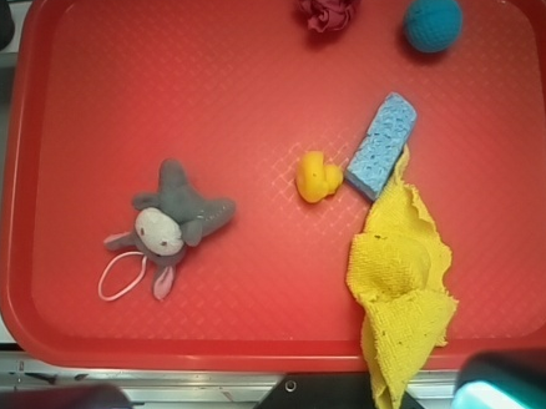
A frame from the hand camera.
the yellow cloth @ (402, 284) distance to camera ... 0.246 meters
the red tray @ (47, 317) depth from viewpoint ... 0.282 meters
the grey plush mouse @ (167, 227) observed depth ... 0.254 meters
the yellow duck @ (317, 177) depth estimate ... 0.264 meters
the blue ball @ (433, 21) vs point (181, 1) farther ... point (181, 1)
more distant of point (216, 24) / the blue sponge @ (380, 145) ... point (216, 24)
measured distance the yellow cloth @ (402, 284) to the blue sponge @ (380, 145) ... 0.093 meters
